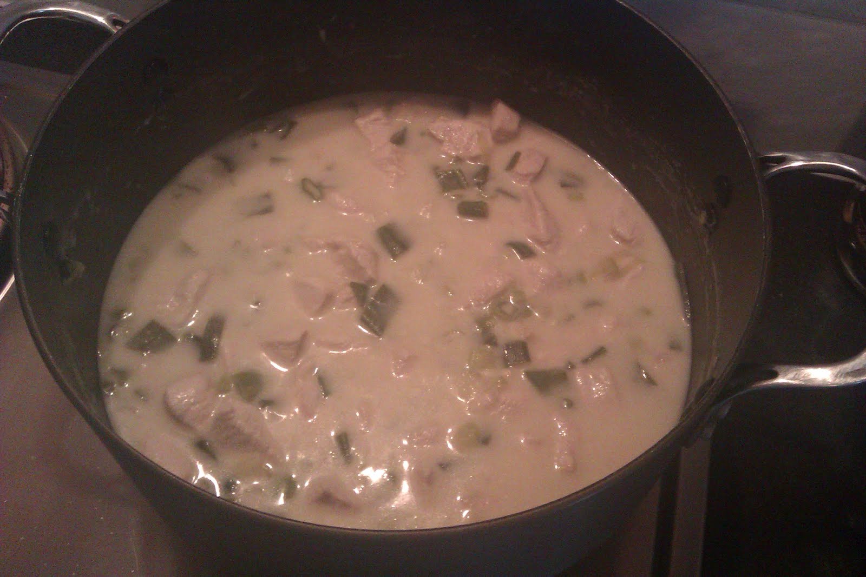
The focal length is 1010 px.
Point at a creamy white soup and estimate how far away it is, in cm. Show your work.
Location: (394, 316)
Opposite edges: (104, 320), (684, 316)
Span in the image = sqrt((684 - 104)^2 + (320 - 316)^2) = 580 px
Actual span: about 22.6 cm
Distance from the camera = focal length * actual span / span in the image = 1010 * 22.6 / 580 = 39.4 cm
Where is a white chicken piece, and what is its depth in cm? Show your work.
Location: (461, 137)
Opposite edges: (428, 126), (490, 145)
Span in the image = sqrt((490 - 428)^2 + (145 - 126)^2) = 65 px
Actual span: about 2.9 cm
Distance from the camera = focal length * actual span / span in the image = 1010 * 2.9 / 65 = 45.1 cm
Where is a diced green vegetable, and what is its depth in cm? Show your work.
Location: (379, 311)
Opposite edges: (368, 331), (389, 289)
Span in the image = sqrt((389 - 368)^2 + (331 - 289)^2) = 47 px
Actual span: about 1.8 cm
Distance from the camera = focal length * actual span / span in the image = 1010 * 1.8 / 47 = 38.7 cm
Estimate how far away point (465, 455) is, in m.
0.358
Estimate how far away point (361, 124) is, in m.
0.458
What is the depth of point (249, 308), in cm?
39.4
